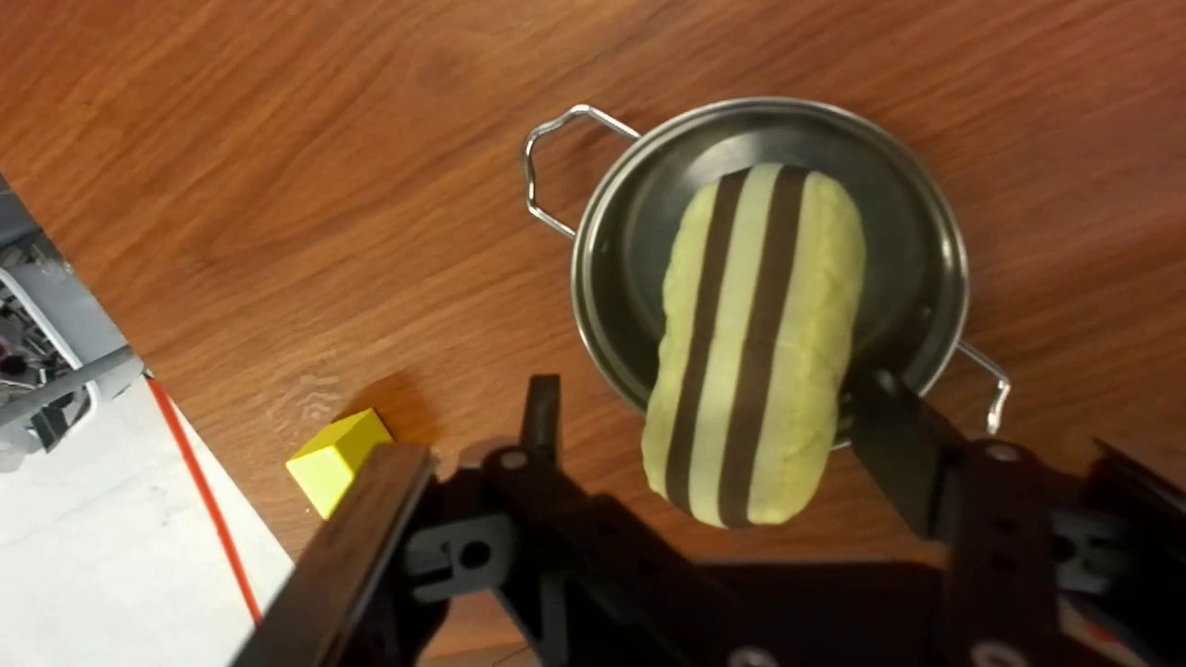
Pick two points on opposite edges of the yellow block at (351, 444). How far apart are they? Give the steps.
Real size ≈ 4.1 cm
Endpoints: (304, 492), (379, 417)
Size in the image = √((379 - 304)² + (492 - 417)²) = 106 px
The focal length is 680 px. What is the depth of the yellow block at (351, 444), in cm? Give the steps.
Distance = focal length · real size / size in the image = 680 · 4.1 / 106 = 26.3 cm
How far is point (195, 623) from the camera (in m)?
1.829
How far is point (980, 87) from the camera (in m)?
0.171
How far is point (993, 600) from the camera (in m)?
0.078
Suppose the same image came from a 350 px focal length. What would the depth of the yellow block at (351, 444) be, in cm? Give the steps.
Distance = focal length · real size / size in the image = 350 · 4.1 / 106 = 13.5 cm
